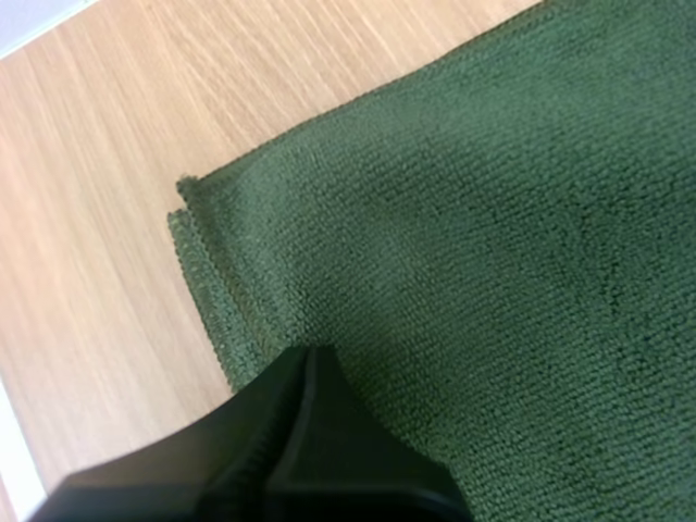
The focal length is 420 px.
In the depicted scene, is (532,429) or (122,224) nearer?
(532,429)

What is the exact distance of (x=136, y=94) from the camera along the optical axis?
141mm

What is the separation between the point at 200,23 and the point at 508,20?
3.92 inches

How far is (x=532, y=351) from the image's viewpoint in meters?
0.12

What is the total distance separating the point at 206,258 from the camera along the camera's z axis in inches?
5.22

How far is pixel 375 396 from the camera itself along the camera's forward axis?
123mm

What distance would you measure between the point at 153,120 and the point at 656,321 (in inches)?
6.49

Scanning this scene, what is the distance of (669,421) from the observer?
0.11 m

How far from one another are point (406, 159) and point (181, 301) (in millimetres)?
83

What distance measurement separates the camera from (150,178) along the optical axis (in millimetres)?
138

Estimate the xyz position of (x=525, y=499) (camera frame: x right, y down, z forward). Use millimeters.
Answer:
(47, 67, 115)

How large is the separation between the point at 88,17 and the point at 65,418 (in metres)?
0.14

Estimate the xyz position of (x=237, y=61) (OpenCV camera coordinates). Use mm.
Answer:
(-38, -64, 137)

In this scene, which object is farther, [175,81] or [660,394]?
[175,81]

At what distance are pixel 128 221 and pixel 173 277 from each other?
0.081ft

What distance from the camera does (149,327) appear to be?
0.13 metres

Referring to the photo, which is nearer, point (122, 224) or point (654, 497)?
point (654, 497)

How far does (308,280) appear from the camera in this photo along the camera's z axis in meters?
0.13

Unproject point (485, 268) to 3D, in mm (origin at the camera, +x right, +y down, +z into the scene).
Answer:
(38, 3, 123)

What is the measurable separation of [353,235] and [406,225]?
1.6 cm

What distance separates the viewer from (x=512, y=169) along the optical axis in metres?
0.12
